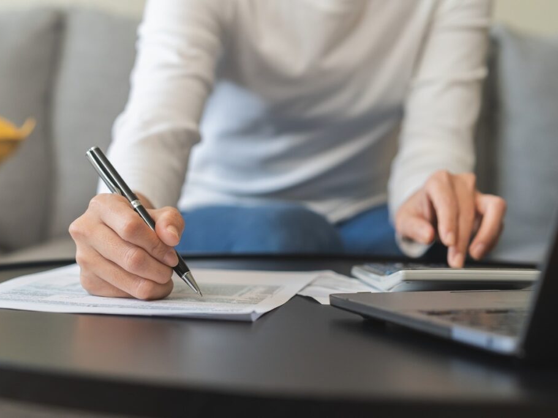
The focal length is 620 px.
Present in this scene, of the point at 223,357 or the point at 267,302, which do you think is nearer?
the point at 223,357

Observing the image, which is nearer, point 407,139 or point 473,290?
point 473,290

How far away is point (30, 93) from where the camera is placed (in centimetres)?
171

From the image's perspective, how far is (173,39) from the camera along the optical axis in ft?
3.29

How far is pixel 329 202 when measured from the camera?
132 centimetres

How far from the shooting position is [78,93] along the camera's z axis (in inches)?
67.3

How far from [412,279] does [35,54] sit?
4.96 ft

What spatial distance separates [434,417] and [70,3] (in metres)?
1.93

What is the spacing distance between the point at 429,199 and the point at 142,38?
571mm

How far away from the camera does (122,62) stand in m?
1.71

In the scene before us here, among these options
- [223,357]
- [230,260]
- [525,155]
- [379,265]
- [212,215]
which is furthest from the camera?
[525,155]

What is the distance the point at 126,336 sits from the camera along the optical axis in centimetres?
38

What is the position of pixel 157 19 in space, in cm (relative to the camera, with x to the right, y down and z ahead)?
(-20, -31, 103)

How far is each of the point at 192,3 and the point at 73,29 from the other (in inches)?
34.7

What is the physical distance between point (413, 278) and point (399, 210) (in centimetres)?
37

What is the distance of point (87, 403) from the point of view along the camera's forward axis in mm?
275

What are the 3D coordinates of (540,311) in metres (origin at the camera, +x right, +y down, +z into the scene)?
(0.11, 0.04, 0.27)

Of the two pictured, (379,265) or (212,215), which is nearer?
(379,265)

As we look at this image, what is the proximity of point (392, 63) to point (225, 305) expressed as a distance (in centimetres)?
95

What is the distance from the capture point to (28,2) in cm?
196

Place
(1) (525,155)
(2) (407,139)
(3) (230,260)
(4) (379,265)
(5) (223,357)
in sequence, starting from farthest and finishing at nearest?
(1) (525,155) → (2) (407,139) → (3) (230,260) → (4) (379,265) → (5) (223,357)

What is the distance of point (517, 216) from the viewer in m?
1.68

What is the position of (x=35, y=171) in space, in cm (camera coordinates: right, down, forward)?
(-65, -10, 168)
